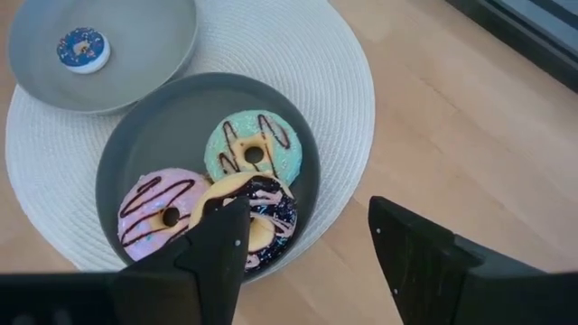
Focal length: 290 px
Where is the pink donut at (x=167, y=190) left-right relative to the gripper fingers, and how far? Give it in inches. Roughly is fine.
4 in to the left
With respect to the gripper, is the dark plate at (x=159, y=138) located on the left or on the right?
left
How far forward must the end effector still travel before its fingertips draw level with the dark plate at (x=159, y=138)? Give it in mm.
176 mm
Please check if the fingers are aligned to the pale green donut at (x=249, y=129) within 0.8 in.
no
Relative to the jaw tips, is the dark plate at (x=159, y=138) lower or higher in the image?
higher
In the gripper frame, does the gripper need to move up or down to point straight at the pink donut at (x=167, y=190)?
down
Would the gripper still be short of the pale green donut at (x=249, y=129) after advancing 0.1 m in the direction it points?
yes
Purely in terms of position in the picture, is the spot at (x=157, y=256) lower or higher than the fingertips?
lower
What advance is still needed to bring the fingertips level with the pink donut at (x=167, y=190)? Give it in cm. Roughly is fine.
12 cm
